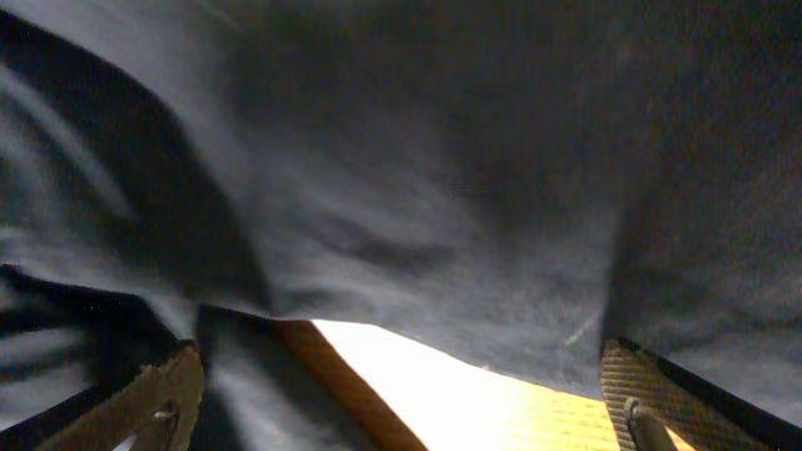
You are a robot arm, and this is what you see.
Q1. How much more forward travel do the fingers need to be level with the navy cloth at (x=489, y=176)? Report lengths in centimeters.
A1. 1.8 cm.

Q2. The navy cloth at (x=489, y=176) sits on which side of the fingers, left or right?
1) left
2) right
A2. 2)

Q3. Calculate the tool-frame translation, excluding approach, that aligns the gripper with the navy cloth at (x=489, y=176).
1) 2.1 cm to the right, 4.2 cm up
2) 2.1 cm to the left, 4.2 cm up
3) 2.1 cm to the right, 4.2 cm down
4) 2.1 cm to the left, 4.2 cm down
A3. 1)

